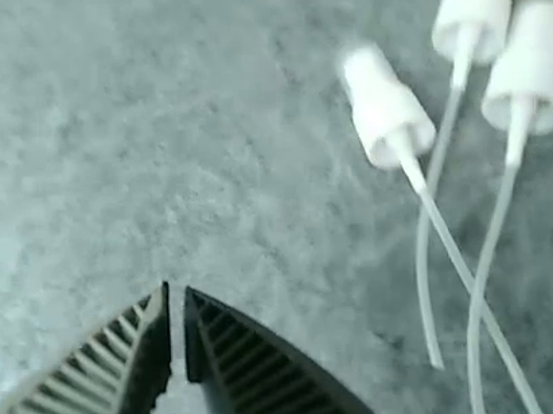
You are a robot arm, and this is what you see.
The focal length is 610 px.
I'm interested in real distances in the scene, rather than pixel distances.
The distance from the point at (132,144) to the point at (241,156) is 2.4 inches.
The actual distance between the point at (38,389) and the point at (124,14) is close to 10.8 inches.
Taking depth into account, the point at (152,40) and the point at (456,230) are 7.3 inches apart.
In camera coordinates, the point at (413,262) has a depth of 8.2 inches.
In this image, the depth of the point at (456,230) is roughly 8.2 inches.
